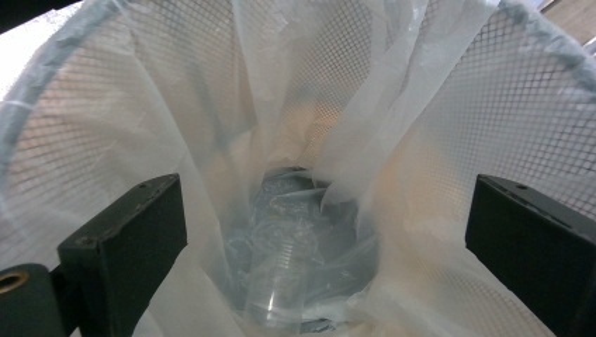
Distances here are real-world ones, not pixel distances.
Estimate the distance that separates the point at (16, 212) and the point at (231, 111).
About 14.1 centimeters.
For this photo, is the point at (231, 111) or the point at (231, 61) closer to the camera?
The point at (231, 61).
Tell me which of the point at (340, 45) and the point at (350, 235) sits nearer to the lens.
The point at (340, 45).
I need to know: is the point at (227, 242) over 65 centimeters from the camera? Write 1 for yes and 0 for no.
0
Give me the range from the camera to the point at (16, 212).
About 9.5 centimeters.
